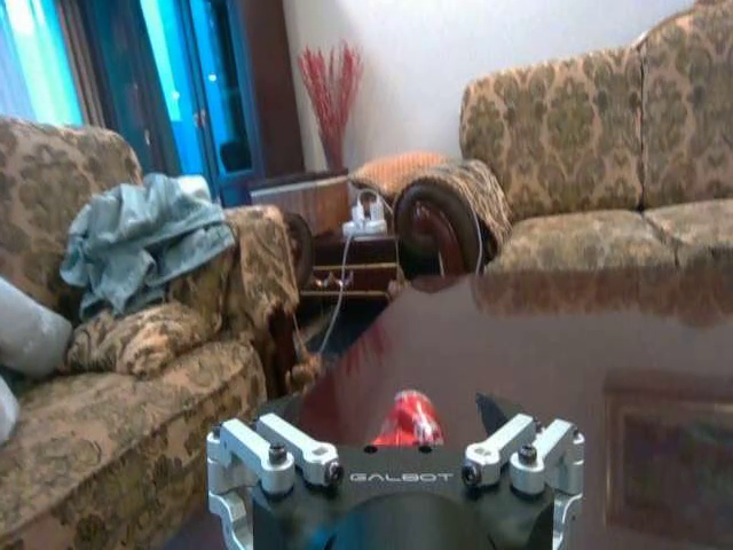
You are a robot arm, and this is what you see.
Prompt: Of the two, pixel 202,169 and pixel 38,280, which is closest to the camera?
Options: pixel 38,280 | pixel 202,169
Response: pixel 38,280

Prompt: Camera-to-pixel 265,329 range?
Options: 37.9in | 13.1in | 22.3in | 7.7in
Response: 37.9in

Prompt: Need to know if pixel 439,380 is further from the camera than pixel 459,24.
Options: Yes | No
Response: No

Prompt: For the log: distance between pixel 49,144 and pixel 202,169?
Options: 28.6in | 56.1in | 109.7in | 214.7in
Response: 56.1in

